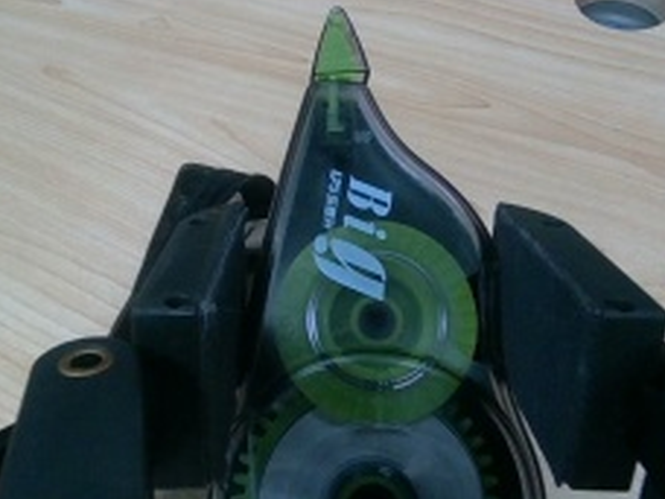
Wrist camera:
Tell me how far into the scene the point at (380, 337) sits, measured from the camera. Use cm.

7.9 centimeters

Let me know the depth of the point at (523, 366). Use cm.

8.7 centimeters

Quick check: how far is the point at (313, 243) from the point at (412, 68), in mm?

265 millimeters

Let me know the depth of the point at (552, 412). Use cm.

8.0 centimeters

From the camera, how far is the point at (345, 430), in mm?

77 millimeters

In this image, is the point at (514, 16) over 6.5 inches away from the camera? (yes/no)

yes

